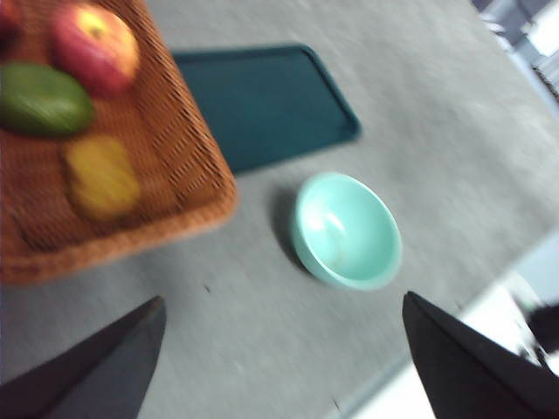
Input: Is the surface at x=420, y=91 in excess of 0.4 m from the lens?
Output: yes
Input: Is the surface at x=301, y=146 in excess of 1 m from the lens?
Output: no
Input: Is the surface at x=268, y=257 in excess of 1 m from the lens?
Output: no
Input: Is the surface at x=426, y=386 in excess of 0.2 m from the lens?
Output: no
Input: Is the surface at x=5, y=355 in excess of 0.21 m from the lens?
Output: yes
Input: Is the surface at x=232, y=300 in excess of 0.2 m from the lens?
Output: yes
